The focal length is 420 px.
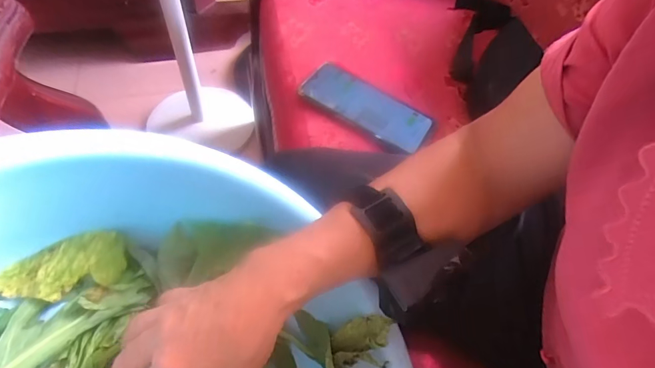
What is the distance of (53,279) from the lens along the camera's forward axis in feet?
1.073

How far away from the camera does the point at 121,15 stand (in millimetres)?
1110

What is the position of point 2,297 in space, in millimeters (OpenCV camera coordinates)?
(-249, 86, 320)

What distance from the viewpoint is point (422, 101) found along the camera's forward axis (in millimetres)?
565

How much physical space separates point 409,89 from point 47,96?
524 mm

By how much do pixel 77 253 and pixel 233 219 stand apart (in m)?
0.126

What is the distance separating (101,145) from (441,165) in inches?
9.84

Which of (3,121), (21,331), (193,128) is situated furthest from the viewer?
(193,128)

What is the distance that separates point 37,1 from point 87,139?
3.399 ft

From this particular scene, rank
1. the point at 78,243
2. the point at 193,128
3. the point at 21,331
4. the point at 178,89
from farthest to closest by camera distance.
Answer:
1. the point at 178,89
2. the point at 193,128
3. the point at 78,243
4. the point at 21,331

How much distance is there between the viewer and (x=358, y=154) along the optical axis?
0.418 m

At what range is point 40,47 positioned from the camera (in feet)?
3.710

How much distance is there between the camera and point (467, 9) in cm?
74.6

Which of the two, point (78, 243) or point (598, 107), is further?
point (78, 243)

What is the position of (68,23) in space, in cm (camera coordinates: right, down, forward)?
(-68.7, -42.6, 111.2)

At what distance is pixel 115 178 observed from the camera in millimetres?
320

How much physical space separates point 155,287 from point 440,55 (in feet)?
1.691

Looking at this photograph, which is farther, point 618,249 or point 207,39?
point 207,39

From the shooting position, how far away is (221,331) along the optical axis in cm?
25.8

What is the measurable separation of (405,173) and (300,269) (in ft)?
0.372

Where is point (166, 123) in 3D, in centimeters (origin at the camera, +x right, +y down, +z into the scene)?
(-40.6, -15.2, 105.7)

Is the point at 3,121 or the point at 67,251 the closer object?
the point at 67,251

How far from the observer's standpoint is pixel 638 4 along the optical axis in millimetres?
196
